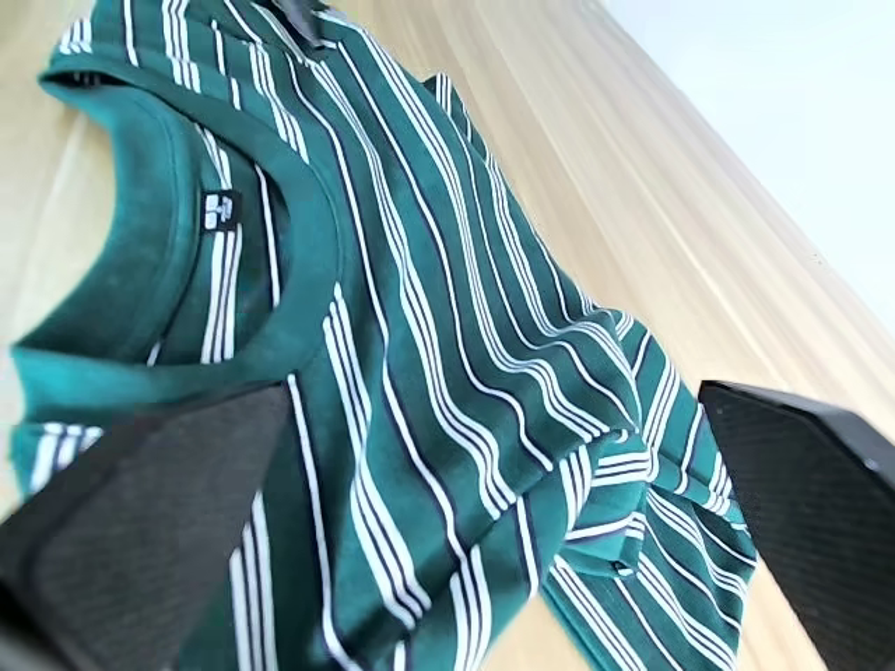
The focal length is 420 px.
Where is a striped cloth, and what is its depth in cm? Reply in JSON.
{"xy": [498, 446], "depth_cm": 14.6}
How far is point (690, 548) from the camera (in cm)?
19.2
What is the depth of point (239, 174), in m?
0.153
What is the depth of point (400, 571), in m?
0.123
